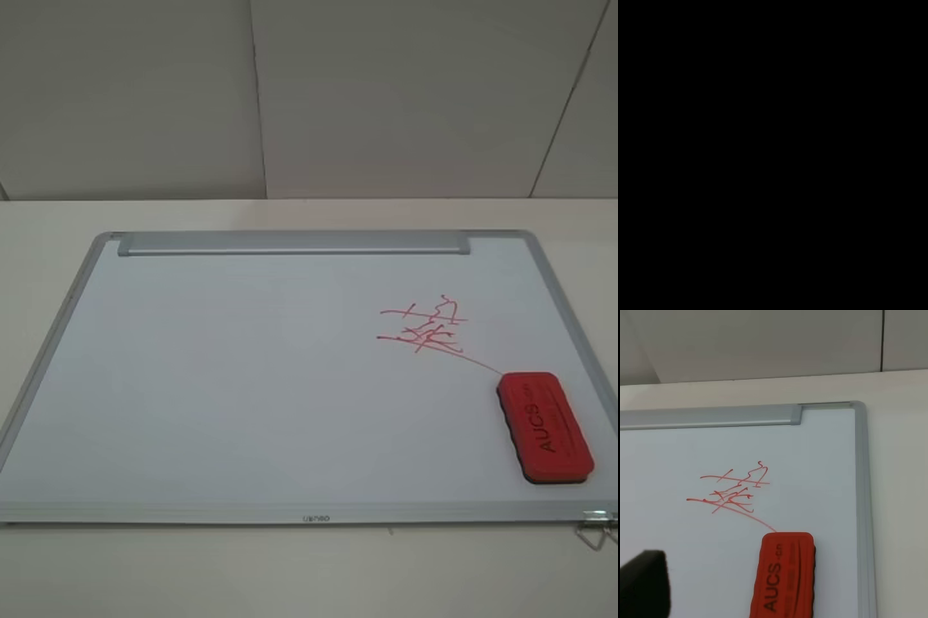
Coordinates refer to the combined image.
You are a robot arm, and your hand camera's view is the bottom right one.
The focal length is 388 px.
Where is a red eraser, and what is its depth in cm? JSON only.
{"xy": [782, 574], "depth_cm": 38.3}
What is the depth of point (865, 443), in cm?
53.5
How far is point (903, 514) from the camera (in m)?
0.44
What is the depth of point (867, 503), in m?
0.46
